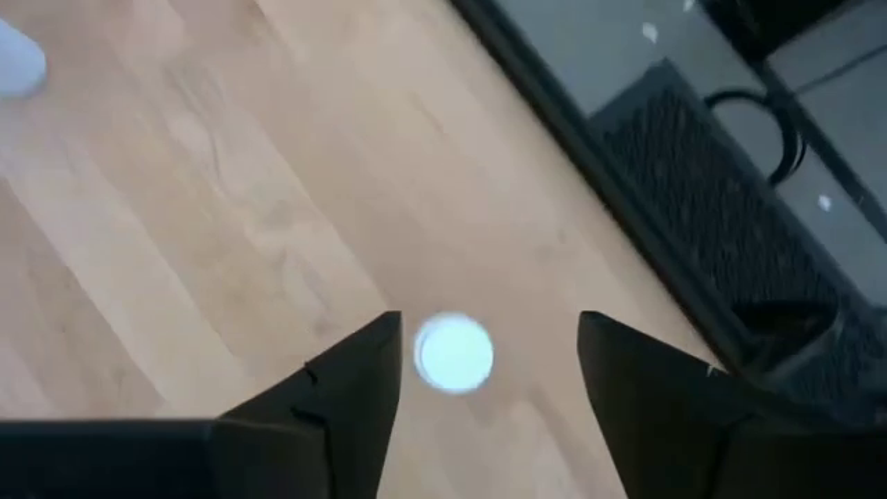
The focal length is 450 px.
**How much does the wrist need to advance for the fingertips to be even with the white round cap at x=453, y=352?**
Approx. 3.3 inches

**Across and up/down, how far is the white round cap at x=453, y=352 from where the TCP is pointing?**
Left: 0.3 inches; down: 2.5 inches

